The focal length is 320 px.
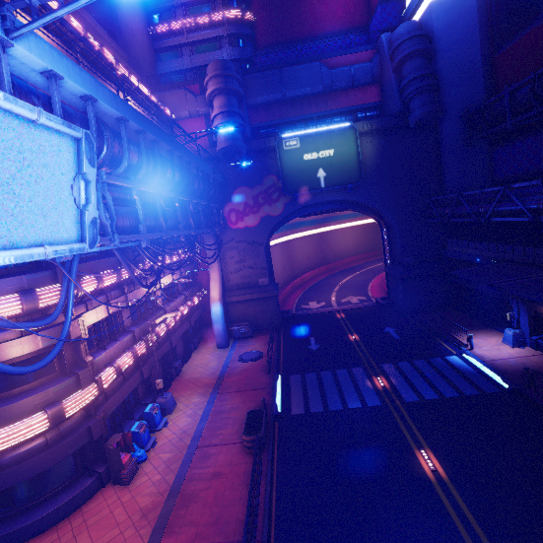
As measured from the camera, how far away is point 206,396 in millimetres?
21172

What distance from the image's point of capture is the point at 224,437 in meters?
16.9

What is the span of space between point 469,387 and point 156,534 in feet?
55.1

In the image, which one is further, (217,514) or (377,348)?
(377,348)

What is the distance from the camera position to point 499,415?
15.7 m

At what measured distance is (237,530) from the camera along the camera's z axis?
11.7m

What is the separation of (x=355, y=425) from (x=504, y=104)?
24103 mm

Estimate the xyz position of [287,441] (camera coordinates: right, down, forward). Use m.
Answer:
(0.77, 8.38, 16.09)

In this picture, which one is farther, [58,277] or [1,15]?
[58,277]

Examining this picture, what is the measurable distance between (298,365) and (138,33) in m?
38.9

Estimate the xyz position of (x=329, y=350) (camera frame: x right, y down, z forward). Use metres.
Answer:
(4.67, 6.27, 25.87)

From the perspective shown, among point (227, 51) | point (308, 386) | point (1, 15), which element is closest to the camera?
point (1, 15)

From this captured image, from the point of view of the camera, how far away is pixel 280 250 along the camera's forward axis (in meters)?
47.0

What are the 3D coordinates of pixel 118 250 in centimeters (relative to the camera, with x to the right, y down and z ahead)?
(-624, -88, 1273)

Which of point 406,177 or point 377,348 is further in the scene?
point 406,177

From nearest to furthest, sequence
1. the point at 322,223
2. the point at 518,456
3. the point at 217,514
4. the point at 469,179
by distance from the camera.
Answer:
the point at 217,514 → the point at 518,456 → the point at 469,179 → the point at 322,223

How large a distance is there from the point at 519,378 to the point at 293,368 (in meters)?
13.4

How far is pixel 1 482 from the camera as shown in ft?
39.2

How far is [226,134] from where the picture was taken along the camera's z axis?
2617cm

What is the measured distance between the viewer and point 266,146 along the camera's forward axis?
29605 millimetres

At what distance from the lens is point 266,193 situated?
101ft

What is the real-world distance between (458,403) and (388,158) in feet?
71.5

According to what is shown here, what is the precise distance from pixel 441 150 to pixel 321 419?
26.0 metres
